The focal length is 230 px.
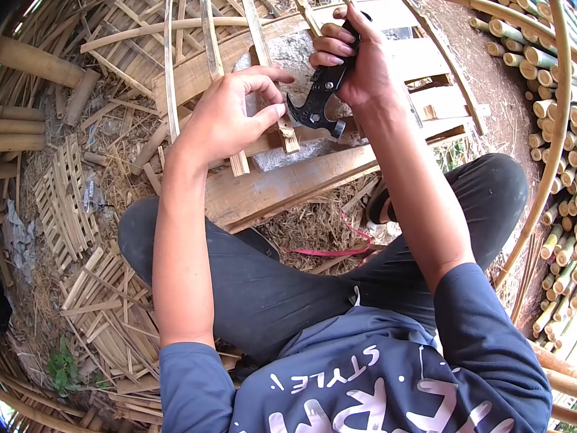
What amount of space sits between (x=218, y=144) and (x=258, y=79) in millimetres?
84

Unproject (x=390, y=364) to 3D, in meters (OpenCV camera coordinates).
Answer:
(0.113, 0.168, 0.206)

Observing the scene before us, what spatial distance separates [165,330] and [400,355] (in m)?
0.292

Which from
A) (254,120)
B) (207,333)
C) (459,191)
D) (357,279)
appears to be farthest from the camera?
(357,279)

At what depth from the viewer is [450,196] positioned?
9.43 inches

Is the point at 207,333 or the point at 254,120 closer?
the point at 254,120

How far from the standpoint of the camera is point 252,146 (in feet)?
0.928

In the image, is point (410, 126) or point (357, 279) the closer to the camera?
point (410, 126)

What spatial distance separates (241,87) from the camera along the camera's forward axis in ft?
0.656

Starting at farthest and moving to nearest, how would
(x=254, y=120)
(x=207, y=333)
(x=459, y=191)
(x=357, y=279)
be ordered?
(x=357, y=279), (x=459, y=191), (x=207, y=333), (x=254, y=120)

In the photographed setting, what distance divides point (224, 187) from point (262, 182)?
66 millimetres

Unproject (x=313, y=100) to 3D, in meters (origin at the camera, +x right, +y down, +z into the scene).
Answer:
(0.026, -0.129, 0.236)

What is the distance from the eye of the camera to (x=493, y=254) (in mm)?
275

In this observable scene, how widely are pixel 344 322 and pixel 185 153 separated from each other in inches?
12.19

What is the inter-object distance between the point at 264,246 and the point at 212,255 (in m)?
0.321

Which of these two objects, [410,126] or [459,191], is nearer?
[410,126]

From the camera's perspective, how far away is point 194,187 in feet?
0.724

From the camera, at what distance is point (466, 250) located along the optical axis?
0.794 ft

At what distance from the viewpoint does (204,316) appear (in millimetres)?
264

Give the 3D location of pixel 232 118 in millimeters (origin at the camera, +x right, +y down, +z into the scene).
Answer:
(-54, -93, 204)

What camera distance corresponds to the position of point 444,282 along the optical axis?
240mm

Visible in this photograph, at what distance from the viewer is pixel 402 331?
11.60 inches

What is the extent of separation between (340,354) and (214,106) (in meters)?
0.345
